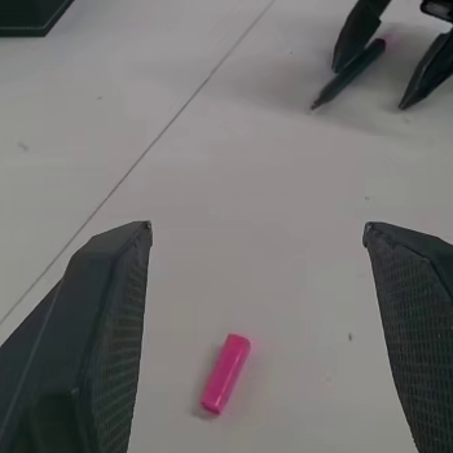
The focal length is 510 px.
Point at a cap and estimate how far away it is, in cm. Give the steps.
Pixel: (224, 372)
Opposite edges: (207, 411), (241, 335)
Span in the image = √((241 - 207)² + (411 - 335)²) = 83 px
Actual span ≈ 3.4 cm
Distance from the camera = focal length × actual span / span in the image = 510 × 3.4 / 83 = 20.9 cm
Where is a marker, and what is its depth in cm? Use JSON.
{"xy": [351, 75], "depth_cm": 35.7}
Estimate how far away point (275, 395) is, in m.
0.205
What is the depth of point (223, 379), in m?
0.205
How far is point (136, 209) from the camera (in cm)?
29.2
